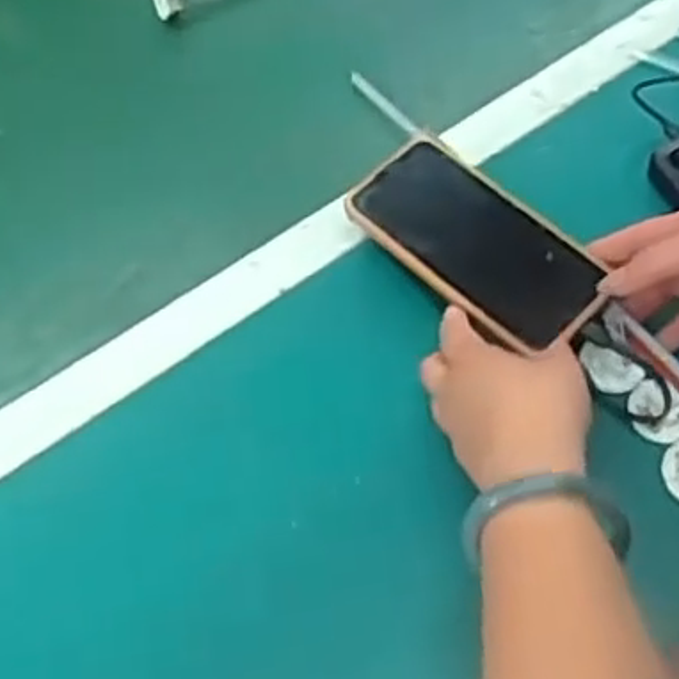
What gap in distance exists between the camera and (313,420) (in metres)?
0.654

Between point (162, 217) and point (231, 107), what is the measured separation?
10.5 cm

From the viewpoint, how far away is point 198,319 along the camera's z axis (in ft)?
2.310

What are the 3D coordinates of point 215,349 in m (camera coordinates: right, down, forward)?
(-0.075, 0.005, 0.685)

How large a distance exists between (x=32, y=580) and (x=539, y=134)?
0.421 metres

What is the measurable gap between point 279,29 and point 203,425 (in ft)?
1.168

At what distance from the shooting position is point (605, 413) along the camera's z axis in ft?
2.130

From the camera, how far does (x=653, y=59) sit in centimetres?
76.0

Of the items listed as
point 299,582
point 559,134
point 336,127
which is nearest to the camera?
point 299,582

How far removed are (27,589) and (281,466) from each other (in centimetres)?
14.9

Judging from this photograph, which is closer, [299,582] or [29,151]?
[299,582]

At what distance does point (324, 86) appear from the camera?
33.41 inches

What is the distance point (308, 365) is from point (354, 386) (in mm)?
32

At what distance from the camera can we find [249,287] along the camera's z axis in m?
0.709

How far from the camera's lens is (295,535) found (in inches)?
24.87

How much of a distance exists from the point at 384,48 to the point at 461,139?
0.464 feet

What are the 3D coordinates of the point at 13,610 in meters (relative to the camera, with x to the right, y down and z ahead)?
(-0.173, 0.141, 0.618)

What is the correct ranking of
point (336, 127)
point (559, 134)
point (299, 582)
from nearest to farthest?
point (299, 582) < point (559, 134) < point (336, 127)

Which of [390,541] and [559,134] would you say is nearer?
[390,541]

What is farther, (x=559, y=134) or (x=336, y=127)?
(x=336, y=127)

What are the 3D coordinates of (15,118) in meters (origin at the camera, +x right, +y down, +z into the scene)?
(-0.239, -0.164, 0.806)

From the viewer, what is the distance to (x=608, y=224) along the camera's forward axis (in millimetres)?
735

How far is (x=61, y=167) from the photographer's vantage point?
0.799m
